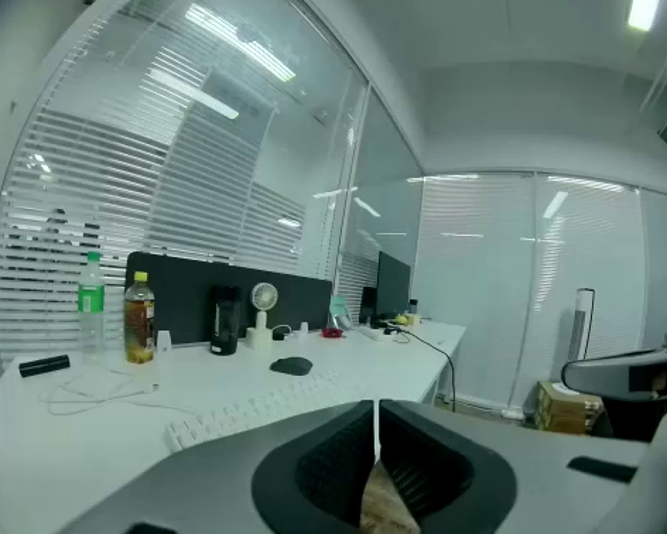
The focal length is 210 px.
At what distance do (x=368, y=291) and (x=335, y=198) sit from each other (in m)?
0.592

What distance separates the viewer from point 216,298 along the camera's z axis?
557 mm

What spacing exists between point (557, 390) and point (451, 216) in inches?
75.36

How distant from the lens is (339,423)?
6.4cm

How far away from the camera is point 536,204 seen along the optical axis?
58.88 inches

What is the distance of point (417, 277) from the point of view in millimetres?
2110

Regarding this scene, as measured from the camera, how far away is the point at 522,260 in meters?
1.511

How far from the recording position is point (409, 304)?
5.718ft

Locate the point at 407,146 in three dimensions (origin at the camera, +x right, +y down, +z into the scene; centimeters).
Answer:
(66.3, -118.5, 187.3)

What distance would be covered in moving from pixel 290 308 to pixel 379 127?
4.669ft

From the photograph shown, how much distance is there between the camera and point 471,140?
6.508 feet

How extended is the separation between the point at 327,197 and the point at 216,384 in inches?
37.40

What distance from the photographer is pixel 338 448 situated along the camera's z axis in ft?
0.184

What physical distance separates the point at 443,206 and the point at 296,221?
1788 millimetres

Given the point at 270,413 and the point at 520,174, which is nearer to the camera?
the point at 270,413

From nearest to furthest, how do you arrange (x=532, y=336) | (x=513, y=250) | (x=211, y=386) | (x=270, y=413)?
(x=270, y=413)
(x=211, y=386)
(x=532, y=336)
(x=513, y=250)

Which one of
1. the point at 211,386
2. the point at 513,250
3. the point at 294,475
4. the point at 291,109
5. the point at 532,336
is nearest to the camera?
the point at 294,475

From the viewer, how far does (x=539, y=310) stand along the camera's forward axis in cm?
133.7

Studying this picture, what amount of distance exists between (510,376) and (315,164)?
7.457 feet

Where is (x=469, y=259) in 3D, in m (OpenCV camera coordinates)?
(1.312, -0.111, 1.819)

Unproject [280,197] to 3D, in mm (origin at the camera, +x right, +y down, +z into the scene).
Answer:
(-219, -287, 883)

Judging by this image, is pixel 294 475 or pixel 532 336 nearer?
pixel 294 475

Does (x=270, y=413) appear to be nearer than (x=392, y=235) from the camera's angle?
Yes
